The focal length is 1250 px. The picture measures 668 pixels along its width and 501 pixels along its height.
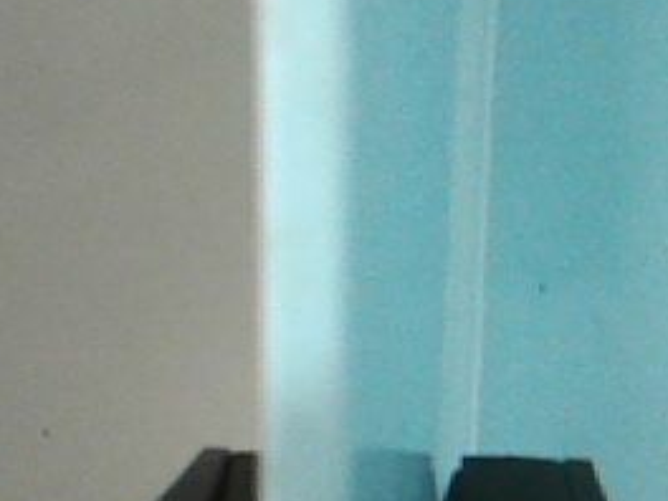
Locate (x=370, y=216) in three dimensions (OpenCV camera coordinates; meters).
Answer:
(0.003, -0.003, 0.117)

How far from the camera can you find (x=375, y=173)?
0.123 meters

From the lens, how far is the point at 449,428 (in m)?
0.191

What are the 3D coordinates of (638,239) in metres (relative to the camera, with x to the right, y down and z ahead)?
(0.052, -0.002, 0.211)

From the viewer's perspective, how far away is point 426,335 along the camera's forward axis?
0.541ft

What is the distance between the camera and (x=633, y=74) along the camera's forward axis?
0.685ft

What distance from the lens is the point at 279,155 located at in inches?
5.15

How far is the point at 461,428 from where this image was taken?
0.673ft

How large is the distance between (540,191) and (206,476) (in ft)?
0.409

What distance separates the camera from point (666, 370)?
21.0 centimetres

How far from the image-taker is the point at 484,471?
0.108 m

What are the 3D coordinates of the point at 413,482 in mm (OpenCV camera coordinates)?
(7, 20, 108)

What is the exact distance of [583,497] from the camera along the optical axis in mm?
103
